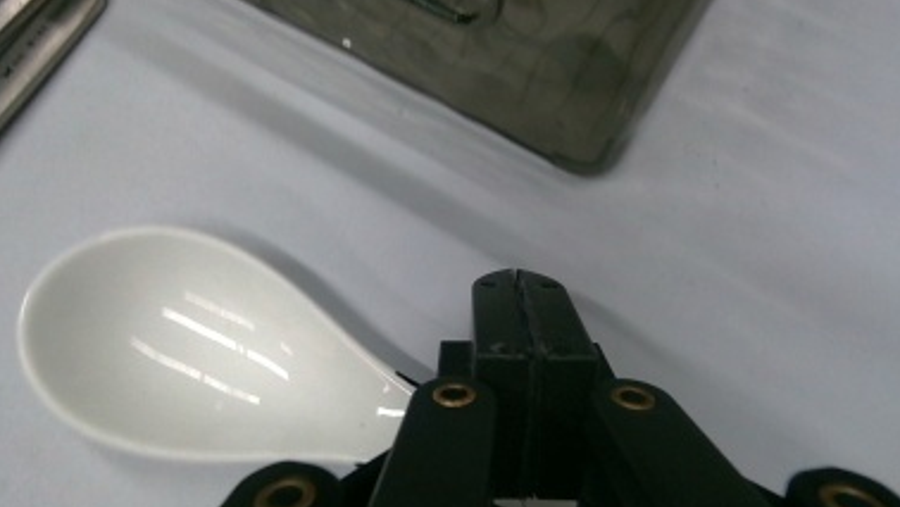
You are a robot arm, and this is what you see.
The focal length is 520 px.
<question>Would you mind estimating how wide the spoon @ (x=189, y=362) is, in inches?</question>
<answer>roughly 1.9 inches</answer>
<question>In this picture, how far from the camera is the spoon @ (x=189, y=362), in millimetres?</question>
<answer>roughly 94 millimetres</answer>
